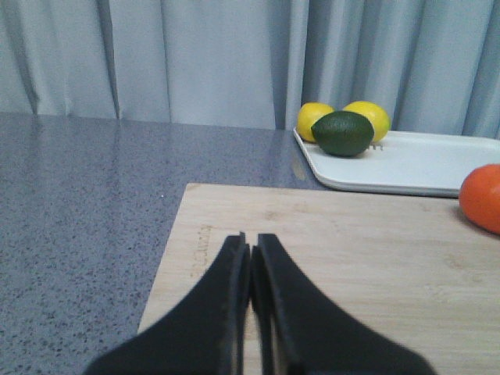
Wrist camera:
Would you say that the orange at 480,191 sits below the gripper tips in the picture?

No.

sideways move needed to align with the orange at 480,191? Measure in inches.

The arm's lateral step to align the jaws with the orange at 480,191 is 8 inches to the right.

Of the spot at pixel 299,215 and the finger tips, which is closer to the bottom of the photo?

The finger tips are closer to the bottom edge than the spot at pixel 299,215.

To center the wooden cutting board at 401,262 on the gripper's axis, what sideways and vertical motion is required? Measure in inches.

In the gripper frame, pointing the fingers straight at the wooden cutting board at 401,262 calls for a shift of 4 inches to the right and 3 inches down.

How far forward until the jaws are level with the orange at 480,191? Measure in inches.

The approach-axis offset between the TCP and the orange at 480,191 is 8 inches.

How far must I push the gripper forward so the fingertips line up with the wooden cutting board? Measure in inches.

The remaining forward travel before the fingers are even with the wooden cutting board is 5 inches.

